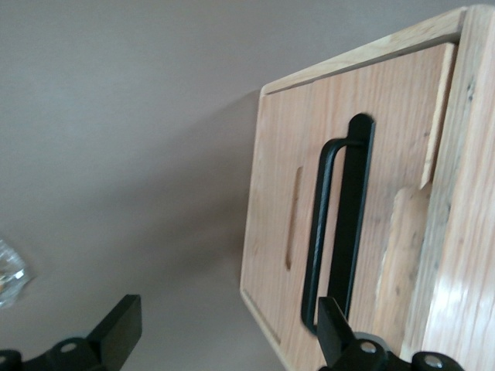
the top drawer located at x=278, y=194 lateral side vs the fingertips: Right.
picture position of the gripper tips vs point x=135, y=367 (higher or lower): Higher.
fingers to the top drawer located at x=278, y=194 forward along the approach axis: 21.7 centimeters.
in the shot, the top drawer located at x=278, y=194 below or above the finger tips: Above.
